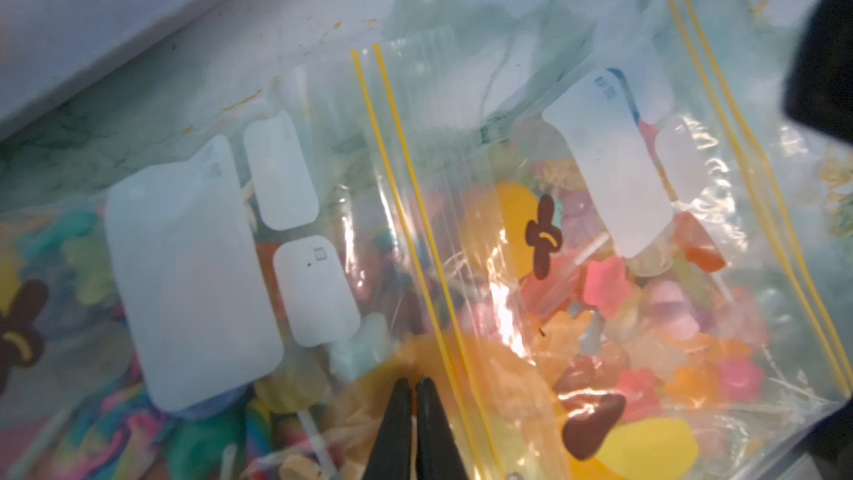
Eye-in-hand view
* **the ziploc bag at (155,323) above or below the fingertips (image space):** above
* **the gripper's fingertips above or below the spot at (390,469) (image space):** above
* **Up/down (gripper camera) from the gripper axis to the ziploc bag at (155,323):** up
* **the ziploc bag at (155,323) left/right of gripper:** left
